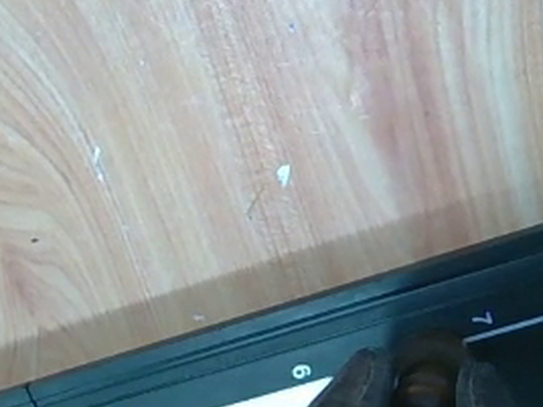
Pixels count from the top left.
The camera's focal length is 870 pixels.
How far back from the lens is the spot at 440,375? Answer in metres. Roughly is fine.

Depth: 0.14 metres.

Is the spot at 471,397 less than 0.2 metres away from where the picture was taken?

Yes.

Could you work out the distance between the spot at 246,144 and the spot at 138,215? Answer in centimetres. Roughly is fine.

About 3 centimetres, straight-line.

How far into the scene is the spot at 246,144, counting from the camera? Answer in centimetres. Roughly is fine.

Roughly 18 centimetres from the viewpoint.

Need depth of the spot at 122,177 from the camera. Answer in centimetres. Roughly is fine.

The depth is 19 centimetres.

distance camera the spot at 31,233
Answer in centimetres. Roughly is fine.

Looks like 20 centimetres.

